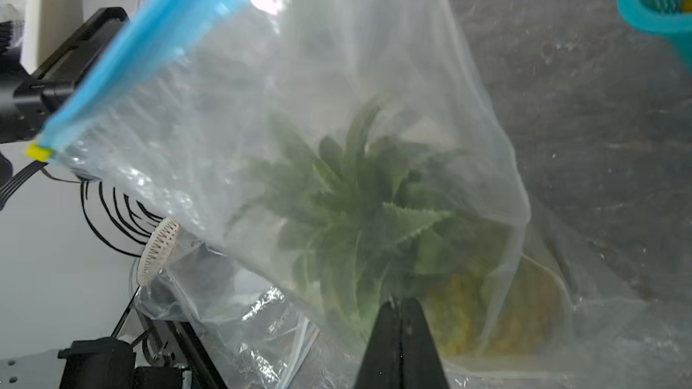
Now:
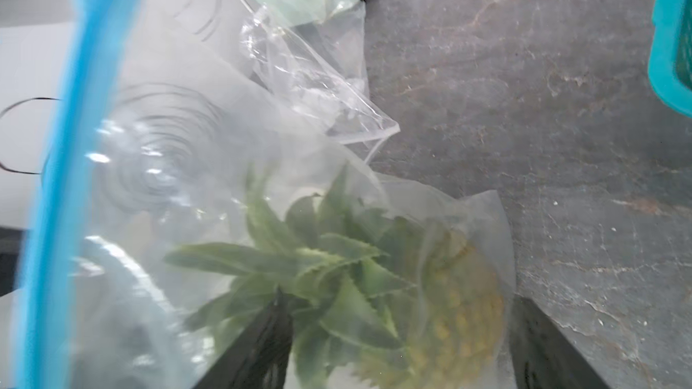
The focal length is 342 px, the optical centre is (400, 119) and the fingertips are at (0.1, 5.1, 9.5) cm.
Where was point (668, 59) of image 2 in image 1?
out of view
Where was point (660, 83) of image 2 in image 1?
[628, 11]
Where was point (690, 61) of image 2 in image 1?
out of view
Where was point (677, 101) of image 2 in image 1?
[644, 23]
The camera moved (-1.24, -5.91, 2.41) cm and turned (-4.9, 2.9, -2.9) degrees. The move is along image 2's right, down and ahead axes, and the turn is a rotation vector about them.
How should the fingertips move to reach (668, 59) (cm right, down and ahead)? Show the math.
In image 1: out of view, so can't triangulate
Depth by eye: about 21.0 cm
Right of the camera: about 16.5 cm
Down from the camera: about -3.5 cm
Offset = (right, down, depth) - fingertips = (16.5, -3.5, 21.0) - (0.1, 5.1, 9.5) = (16.4, -8.6, 11.5) cm
Between the fingers? no
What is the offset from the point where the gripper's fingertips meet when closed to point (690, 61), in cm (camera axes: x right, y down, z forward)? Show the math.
In image 1: out of view, so can't triangulate
Depth by eye: about 23.4 cm
Right of the camera: about 19.9 cm
Down from the camera: about -3.7 cm
Offset = (right, down, depth) - fingertips = (19.9, -3.7, 23.4) - (0.1, 5.1, 9.5) = (19.8, -8.8, 13.9) cm
Between the fingers? no
